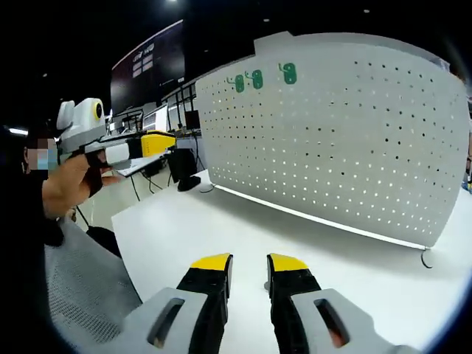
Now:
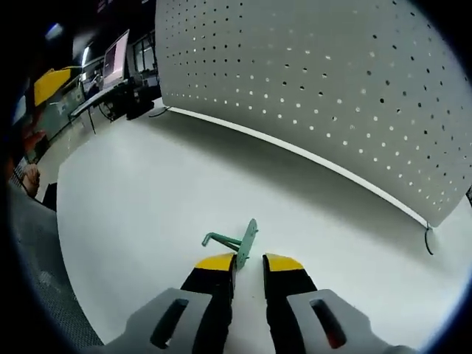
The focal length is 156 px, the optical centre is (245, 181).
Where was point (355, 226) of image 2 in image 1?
[356, 262]
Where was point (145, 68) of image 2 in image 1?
[171, 127]
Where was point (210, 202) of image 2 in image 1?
[266, 258]
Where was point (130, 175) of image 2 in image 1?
[202, 241]
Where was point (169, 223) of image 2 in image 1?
[242, 271]
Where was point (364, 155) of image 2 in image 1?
[360, 215]
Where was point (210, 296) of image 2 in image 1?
on the gripper
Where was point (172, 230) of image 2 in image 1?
[244, 275]
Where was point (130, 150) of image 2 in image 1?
[194, 221]
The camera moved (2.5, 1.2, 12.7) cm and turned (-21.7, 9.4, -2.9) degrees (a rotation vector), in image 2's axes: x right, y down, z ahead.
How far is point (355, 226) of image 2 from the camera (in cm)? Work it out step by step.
Match in image 1: (356, 262)
Lens distortion: too large to triangulate
Estimated depth ≈ 14.4 cm
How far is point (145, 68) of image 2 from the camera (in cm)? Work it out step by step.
Match in image 1: (171, 127)
Lens distortion: too large to triangulate
Estimated depth ≈ 307.7 cm
